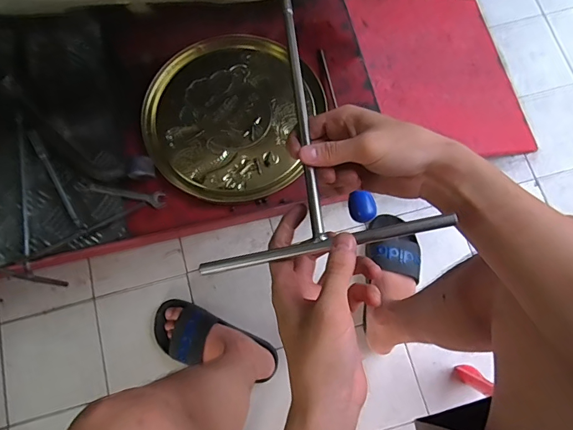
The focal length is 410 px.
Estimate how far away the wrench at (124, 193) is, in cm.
57.3
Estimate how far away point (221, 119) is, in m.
0.592
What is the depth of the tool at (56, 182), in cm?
57.5
